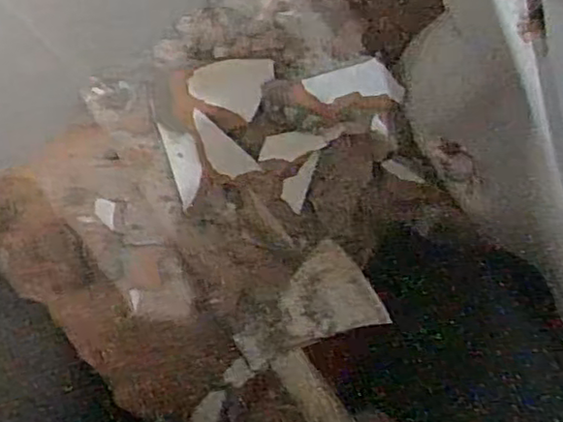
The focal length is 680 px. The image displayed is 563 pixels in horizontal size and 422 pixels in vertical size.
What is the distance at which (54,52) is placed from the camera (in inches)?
30.39

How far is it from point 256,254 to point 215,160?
0.359 feet

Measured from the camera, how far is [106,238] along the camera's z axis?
795mm

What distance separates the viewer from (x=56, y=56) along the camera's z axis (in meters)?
0.772

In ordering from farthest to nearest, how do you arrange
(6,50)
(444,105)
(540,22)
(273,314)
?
(6,50) > (444,105) > (273,314) > (540,22)

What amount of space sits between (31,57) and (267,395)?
0.488 metres

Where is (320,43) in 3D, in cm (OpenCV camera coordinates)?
(4.2, -18.1, 72.2)

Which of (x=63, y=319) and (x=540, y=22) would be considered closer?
(x=540, y=22)

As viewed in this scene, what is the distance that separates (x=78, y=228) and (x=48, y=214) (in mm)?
40

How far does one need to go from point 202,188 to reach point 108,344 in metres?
0.237

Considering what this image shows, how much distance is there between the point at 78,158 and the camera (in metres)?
0.797

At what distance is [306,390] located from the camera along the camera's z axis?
0.507 meters

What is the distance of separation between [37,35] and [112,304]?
1.050 feet

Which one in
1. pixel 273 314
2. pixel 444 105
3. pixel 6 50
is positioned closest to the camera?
pixel 273 314

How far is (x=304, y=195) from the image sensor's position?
0.720 meters

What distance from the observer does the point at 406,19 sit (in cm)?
70.2

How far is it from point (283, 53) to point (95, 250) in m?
0.316

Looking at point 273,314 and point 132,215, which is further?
point 132,215

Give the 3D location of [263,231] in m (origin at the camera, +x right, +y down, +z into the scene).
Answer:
(-0.020, 0.022, 0.721)

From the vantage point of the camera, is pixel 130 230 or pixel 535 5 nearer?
pixel 535 5

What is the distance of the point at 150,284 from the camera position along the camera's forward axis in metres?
0.782

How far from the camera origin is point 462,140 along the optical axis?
66.7cm

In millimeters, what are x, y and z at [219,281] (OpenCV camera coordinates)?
(-66, 75, 722)
